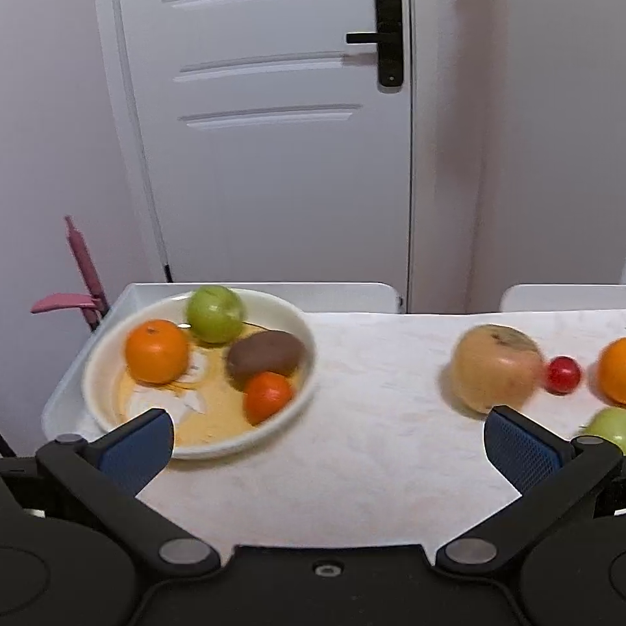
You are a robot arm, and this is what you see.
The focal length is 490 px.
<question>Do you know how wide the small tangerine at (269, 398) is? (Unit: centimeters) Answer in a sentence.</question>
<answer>The physical width of the small tangerine at (269, 398) comes out to 4.1 cm.</answer>
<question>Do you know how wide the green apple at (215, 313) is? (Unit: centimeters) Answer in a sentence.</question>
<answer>The physical width of the green apple at (215, 313) comes out to 5.6 cm.</answer>
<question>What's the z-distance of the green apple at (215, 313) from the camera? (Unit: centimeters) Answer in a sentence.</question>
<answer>The range from the camera to the green apple at (215, 313) is 41.6 cm.</answer>
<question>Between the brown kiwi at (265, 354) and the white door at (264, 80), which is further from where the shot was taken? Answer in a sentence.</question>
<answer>Between the white door at (264, 80) and the brown kiwi at (265, 354), the object deeper in the scene is the white door.</answer>
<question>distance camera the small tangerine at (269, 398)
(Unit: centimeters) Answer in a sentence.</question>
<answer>The range from the camera to the small tangerine at (269, 398) is 34.2 cm.</answer>
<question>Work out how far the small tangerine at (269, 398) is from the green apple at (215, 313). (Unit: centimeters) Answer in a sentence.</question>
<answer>The distance of the small tangerine at (269, 398) from the green apple at (215, 313) is about 11.0 cm.</answer>
